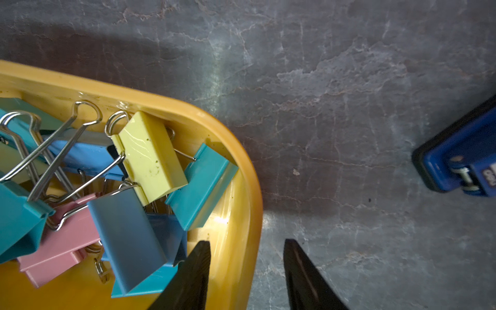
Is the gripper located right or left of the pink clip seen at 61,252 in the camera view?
right
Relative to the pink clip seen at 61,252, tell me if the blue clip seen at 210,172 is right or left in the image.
right
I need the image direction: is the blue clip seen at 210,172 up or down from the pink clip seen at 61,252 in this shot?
up
